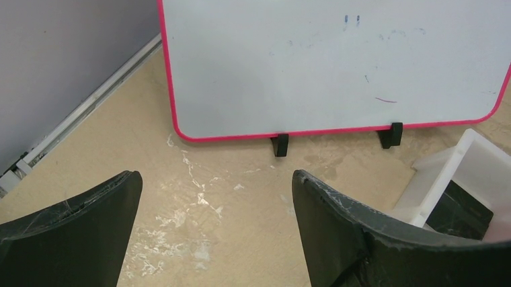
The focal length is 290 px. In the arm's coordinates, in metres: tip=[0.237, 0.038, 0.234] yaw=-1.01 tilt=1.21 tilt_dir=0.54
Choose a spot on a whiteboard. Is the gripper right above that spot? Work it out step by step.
Whiteboard: at (314, 48)
Where the gripper would land: (212, 216)
Offset right in the image ≈ 0.108 m
Offset up in the image ≈ 0.173 m
Image right, in the arm's axes = (cos(yaw), sin(yaw)) = (cos(-1.01), sin(-1.01)) = (0.532, -0.847)
Image up, in the arm's axes = (-sin(yaw), cos(yaw)) = (0.847, 0.532)
Move = offset right × image right + offset up × image up = 0.108 × (0.532, -0.847) + 0.173 × (0.847, 0.532) = (0.204, 0.001) m
Goal = tip + move = (0.237, 0.038) + (0.204, 0.001) = (0.441, 0.039) m
Distance to move = √(0.204² + 0.001²) = 0.204 m
Lined up (within 0.02 m)? 0.204 ≥ 0.02, so no
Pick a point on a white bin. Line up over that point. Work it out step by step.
White bin: at (474, 164)
Where the gripper would land: (212, 216)
Offset right in the image ≈ 0.316 m
Offset up in the image ≈ 0.059 m
Image right, in the arm's axes = (cos(yaw), sin(yaw)) = (cos(-1.01), sin(-1.01)) = (0.532, -0.847)
Image up, in the arm's axes = (-sin(yaw), cos(yaw)) = (0.847, 0.532)
Move = offset right × image right + offset up × image up = 0.316 × (0.532, -0.847) + 0.059 × (0.847, 0.532) = (0.218, -0.236) m
Goal = tip + move = (0.237, 0.038) + (0.218, -0.236) = (0.455, -0.198) m
Distance to move = √(0.218² + (-0.236)²) = 0.321 m
Lined up before the move (within 0.02 m)? 0.321 ≥ 0.02, so no
